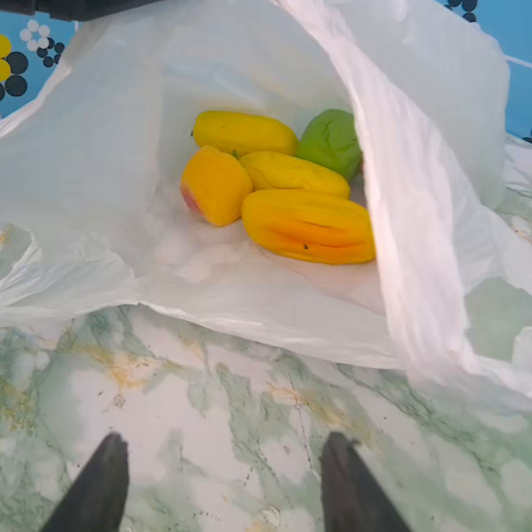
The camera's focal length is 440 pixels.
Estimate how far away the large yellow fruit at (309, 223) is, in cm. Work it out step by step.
Real span: about 5.6 cm
Edge pixels: (304, 260), (314, 192)
Span in pixels = sqrt((314 - 304)^2 + (260 - 192)^2) = 69 px
Depth = focal length * real span / span in pixels = 440 * 5.6 / 69 = 35.7 cm
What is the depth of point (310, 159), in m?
0.431
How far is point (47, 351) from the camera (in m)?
0.337
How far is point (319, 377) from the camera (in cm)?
32.0
